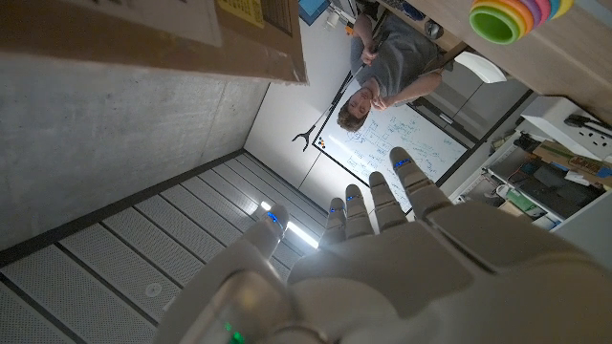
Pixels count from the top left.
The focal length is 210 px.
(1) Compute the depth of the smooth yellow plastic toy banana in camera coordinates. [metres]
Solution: No smooth yellow plastic toy banana visible
